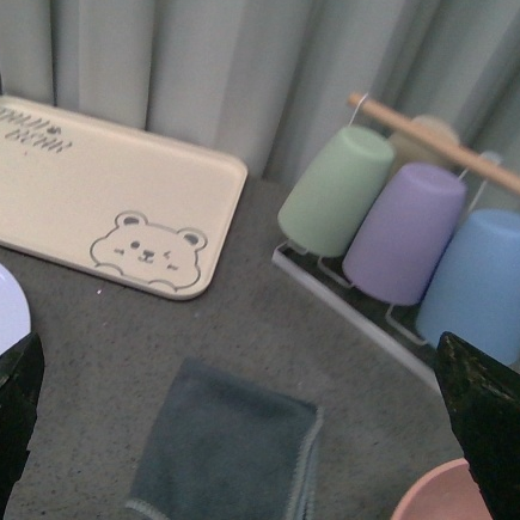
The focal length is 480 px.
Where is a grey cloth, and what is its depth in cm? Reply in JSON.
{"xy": [221, 450], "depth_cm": 34.4}
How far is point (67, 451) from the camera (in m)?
0.339
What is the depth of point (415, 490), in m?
0.248
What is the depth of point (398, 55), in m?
0.542
